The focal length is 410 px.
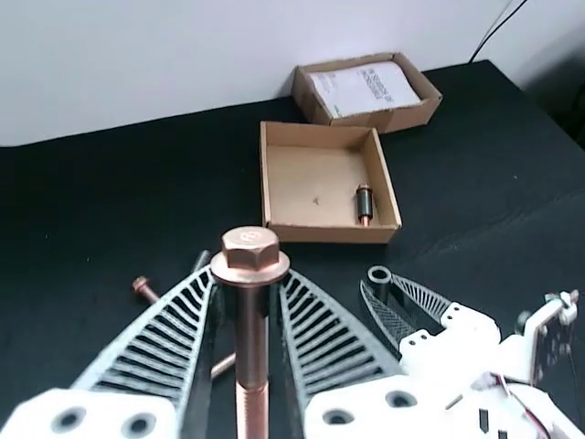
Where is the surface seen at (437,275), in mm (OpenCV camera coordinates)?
(196, 80, 534)

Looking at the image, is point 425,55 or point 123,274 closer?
point 123,274

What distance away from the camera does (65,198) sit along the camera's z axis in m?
0.536

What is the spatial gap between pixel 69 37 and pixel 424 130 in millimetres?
564

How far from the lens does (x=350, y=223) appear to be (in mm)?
570

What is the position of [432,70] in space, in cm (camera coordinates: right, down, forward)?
(31.2, -29.9, 87.7)

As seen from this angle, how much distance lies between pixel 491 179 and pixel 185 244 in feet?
1.641

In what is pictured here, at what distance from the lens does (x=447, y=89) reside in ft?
2.759

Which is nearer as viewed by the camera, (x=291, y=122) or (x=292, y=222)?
(x=292, y=222)

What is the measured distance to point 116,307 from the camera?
1.502 feet

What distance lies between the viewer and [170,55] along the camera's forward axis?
0.603m

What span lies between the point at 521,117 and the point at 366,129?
0.388 meters

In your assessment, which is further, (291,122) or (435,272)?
(291,122)

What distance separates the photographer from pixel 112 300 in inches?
18.22

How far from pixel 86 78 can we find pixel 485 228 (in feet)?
1.986

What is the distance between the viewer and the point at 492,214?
63.2cm

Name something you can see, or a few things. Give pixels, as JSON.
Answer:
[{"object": "copper bolt", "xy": [248, 303]}]

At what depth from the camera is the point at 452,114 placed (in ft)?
2.573
